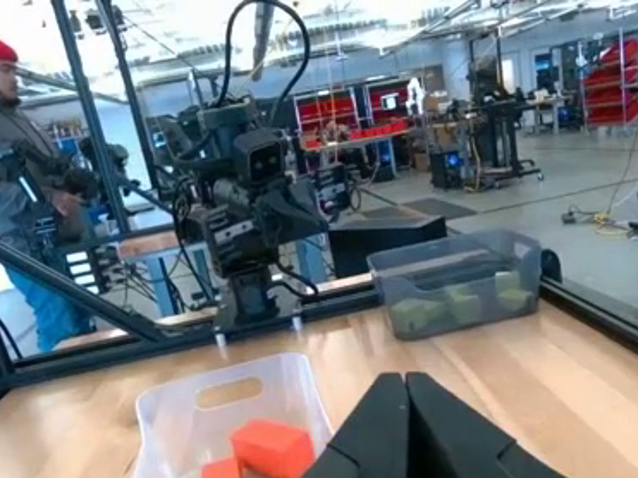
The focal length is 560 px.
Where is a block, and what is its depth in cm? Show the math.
Position in the image: (272, 446)
Endpoints: (265, 473), (279, 423)
Apparent size = √((279 − 265)² + (473 − 423)²) = 52 px
Actual size ≈ 4.0 cm
Depth = focal length × actual size / apparent size = 560 × 4.0 / 52 = 43.1 cm
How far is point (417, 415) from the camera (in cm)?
8.4
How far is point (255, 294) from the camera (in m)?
0.785
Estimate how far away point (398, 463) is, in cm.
6.8
